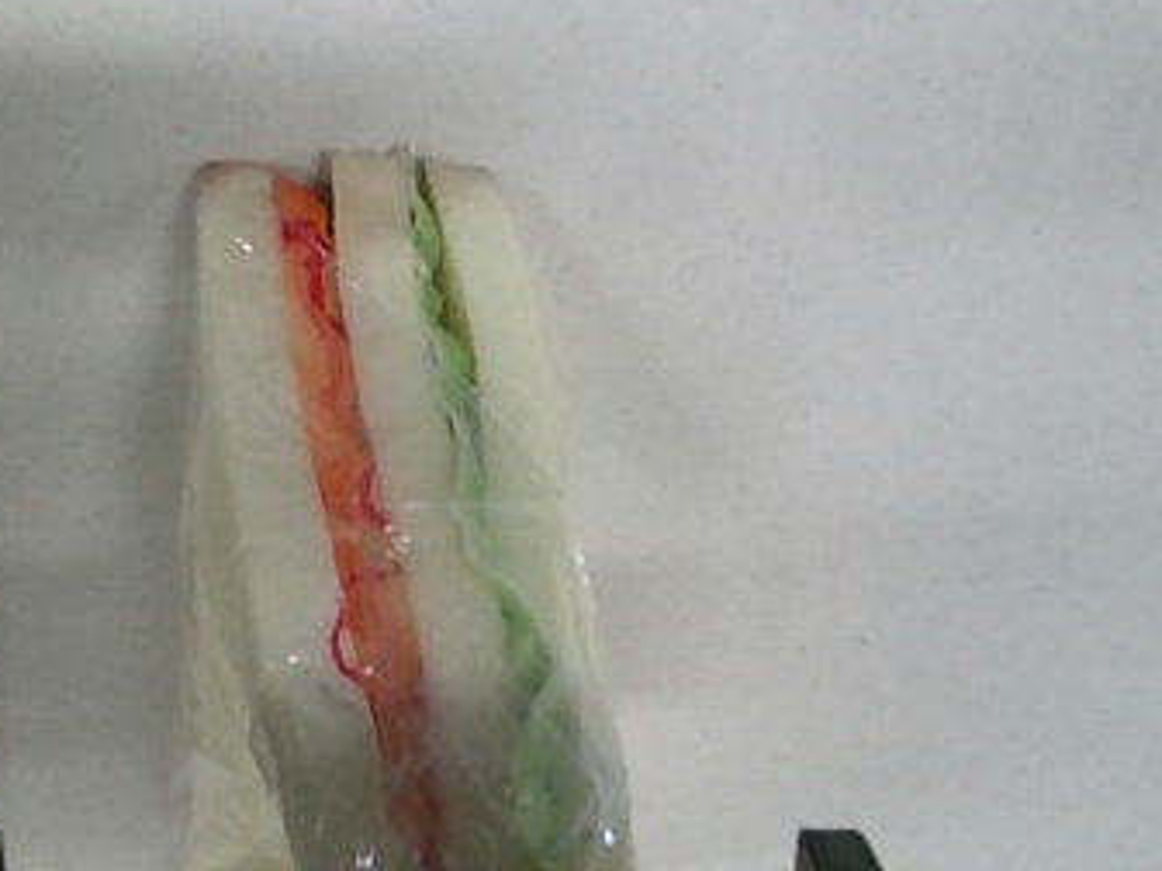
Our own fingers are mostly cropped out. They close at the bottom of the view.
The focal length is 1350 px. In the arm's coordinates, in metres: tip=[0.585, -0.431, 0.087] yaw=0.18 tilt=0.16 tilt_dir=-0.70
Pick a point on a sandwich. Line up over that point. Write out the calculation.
Sandwich: pixel (399, 713)
Going straight down, the gripper lands at: (411, 848)
Error right in the picture ≈ 0.000 m
Error up in the picture ≈ 0.021 m
Picture right, in the arm's axes = (cos(yaw), sin(yaw)) = (cos(0.18), sin(0.18)) = (0.984, 0.179)
Picture up, in the arm's axes = (-sin(yaw), cos(yaw)) = (-0.179, 0.984)
Move = error right × picture right + error up × picture up = 0.000 × (0.984, 0.179) + 0.021 × (-0.179, 0.984) = (-0.004, 0.021) m
Goal = tip + move = (0.585, -0.431) + (-0.004, 0.021) = (0.581, -0.410) m
Distance to move = √((-0.004)² + 0.021²) = 0.021 m
Lined up already (within 0.02 m)? 0.021 ≥ 0.02, so no
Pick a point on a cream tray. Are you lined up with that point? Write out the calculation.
Cream tray: pixel (1056, 267)
Going straight down, the gripper lands at: (411, 848)
Error right in the picture ≈ 0.121 m
Error up in the picture ≈ 0.054 m
Picture right, in the arm's axes = (cos(yaw), sin(yaw)) = (cos(0.18), sin(0.18)) = (0.984, 0.179)
Picture up, in the arm's axes = (-sin(yaw), cos(yaw)) = (-0.179, 0.984)
Move = error right × picture right + error up × picture up = 0.121 × (0.984, 0.179) + 0.054 × (-0.179, 0.984) = (0.109, 0.075) m
Goal = tip + move = (0.585, -0.431) + (0.109, 0.075) = (0.694, -0.356) m
Distance to move = √(0.109² + 0.075²) = 0.132 m
Lined up (within 0.02 m)? 0.132 ≥ 0.02, so no
